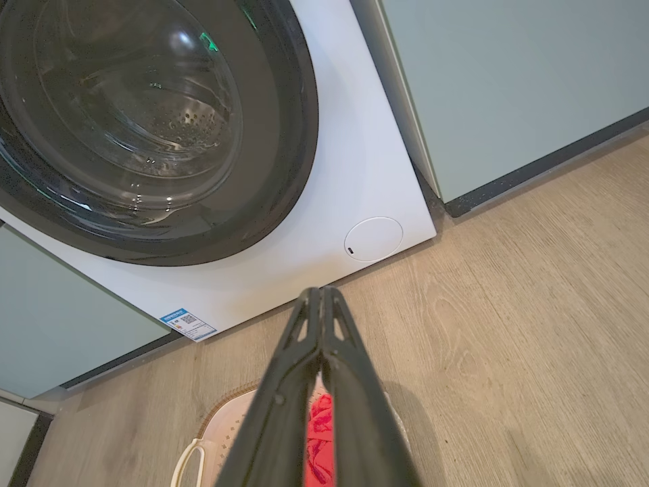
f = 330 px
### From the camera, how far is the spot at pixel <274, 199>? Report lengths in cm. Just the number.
51.3

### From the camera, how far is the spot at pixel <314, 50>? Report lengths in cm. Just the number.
41.4

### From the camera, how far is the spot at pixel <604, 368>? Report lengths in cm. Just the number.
43.0

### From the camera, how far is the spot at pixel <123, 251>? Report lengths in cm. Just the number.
55.1

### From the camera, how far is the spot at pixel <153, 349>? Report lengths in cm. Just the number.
92.2

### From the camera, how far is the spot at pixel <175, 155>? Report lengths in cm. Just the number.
50.1

